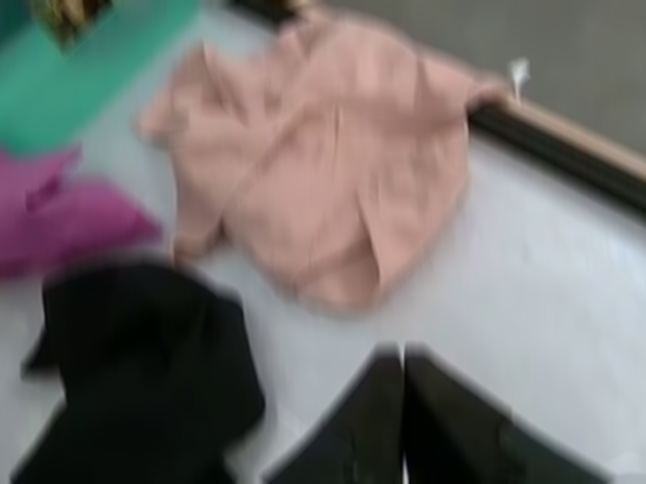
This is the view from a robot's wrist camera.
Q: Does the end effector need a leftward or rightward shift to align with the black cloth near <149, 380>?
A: To center on the black cloth near <149, 380>, the arm must translate left.
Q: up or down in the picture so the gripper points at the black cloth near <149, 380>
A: Judging by the wrist camera, the tool tip reaches alignment with the black cloth near <149, 380> by moving down.
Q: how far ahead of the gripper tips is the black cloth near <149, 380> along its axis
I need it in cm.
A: The approach depth from the fingertips to the black cloth near <149, 380> is about 19.7 cm.
